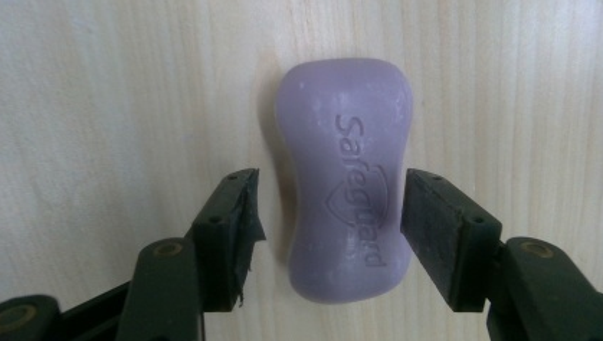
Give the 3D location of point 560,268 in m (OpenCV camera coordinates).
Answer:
(0.051, 0.019, 0.061)

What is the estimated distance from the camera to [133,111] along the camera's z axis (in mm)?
114

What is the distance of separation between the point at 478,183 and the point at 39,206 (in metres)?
0.188

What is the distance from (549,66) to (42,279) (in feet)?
0.784

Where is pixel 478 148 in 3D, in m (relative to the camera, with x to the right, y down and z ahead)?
(0.085, -0.010, 0.150)

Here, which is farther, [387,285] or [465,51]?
[465,51]

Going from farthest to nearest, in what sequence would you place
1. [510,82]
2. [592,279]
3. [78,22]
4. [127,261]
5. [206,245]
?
[592,279] > [510,82] > [127,261] > [78,22] > [206,245]

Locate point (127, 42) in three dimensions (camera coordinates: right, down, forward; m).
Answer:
(-0.061, -0.045, 0.109)

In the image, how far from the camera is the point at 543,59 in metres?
0.148

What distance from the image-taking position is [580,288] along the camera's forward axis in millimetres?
56

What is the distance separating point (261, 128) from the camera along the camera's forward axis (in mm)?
125

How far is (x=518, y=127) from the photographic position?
0.502 feet

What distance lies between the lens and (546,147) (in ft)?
0.523

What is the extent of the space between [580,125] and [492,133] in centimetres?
5.4

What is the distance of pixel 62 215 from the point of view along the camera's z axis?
11.6 centimetres

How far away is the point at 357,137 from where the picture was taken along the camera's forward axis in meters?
0.102

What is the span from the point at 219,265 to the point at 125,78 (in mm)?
81

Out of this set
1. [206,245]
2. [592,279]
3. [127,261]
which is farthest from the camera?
[592,279]

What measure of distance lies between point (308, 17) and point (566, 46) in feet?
0.420

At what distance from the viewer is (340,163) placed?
104 mm

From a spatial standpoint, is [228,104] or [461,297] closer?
[461,297]

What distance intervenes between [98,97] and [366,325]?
15.5 cm
